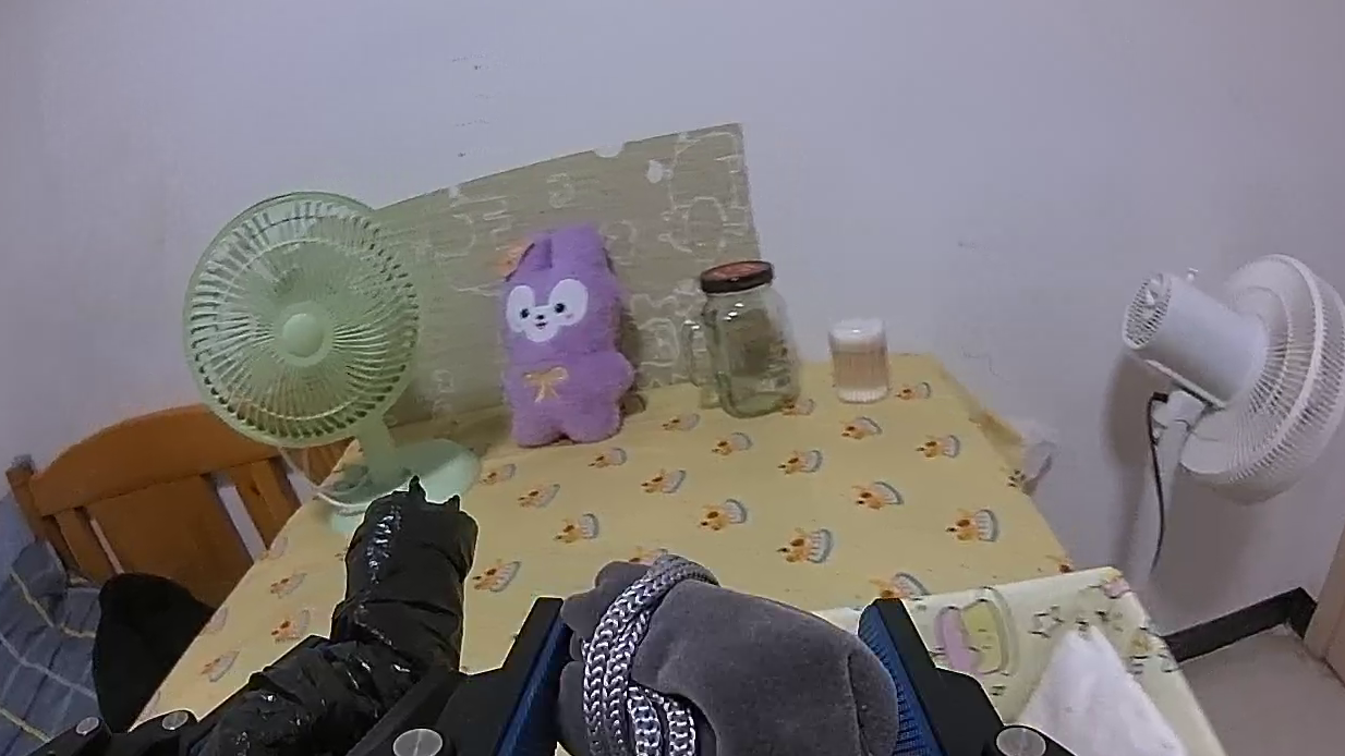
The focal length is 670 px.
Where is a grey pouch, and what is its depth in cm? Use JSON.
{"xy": [791, 705], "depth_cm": 7.7}
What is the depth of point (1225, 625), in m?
0.997
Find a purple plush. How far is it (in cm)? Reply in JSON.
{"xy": [568, 376], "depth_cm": 64.6}
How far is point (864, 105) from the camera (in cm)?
63.2
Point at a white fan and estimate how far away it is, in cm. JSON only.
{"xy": [1258, 366], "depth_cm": 53.6}
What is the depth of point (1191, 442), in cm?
62.3
